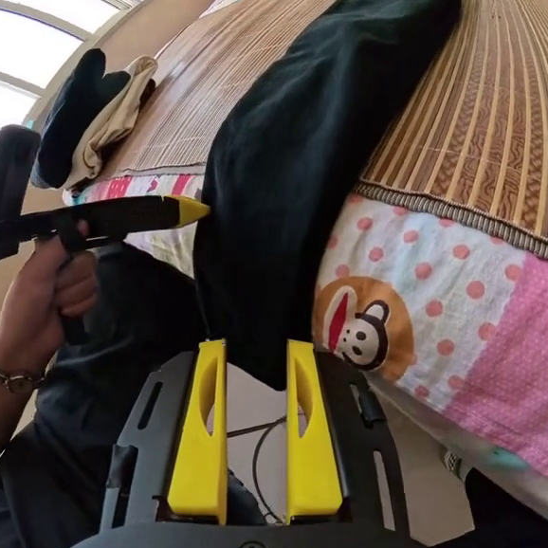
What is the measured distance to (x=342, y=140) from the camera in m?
0.20

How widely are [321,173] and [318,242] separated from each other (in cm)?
5.3

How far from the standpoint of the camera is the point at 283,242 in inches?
8.29

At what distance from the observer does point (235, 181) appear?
252mm

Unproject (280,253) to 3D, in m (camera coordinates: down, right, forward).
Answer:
(-0.016, 0.005, 0.211)

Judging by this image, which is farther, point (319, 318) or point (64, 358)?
point (64, 358)

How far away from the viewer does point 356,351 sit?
17.8 centimetres

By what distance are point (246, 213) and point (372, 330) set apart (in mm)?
143

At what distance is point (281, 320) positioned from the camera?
0.21 meters

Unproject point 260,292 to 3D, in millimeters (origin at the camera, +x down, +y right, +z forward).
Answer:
(15, -11, 222)

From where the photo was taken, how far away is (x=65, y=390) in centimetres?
29.2

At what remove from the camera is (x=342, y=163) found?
0.20 m

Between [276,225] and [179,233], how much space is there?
16.5 cm

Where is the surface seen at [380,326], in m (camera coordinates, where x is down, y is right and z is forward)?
(0.031, 0.071, 0.167)

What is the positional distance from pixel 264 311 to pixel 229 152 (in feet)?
0.55

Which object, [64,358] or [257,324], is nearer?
[257,324]

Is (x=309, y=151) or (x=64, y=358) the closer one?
(x=309, y=151)

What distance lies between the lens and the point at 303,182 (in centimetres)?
20.9

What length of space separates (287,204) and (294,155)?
0.05m

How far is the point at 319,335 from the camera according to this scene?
20.0cm

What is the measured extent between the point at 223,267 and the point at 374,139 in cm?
17.2
